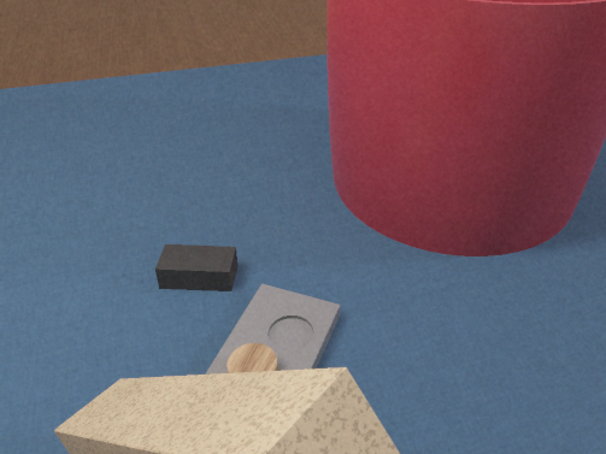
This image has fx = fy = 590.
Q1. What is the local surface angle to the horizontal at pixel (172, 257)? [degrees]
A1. about 0 degrees

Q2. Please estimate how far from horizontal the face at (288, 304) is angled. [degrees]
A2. about 0 degrees

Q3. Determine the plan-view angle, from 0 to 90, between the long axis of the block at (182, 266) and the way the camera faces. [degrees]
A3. about 85 degrees

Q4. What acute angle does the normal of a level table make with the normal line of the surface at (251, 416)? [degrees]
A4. about 42 degrees

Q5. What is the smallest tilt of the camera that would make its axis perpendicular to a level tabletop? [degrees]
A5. about 50 degrees

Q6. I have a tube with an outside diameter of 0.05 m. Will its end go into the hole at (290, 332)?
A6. no

